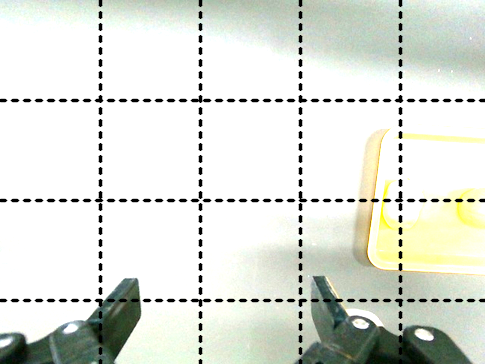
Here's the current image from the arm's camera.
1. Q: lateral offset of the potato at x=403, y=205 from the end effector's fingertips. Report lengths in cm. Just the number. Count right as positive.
+27.4
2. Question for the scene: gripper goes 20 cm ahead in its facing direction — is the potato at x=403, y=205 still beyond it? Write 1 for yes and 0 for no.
1
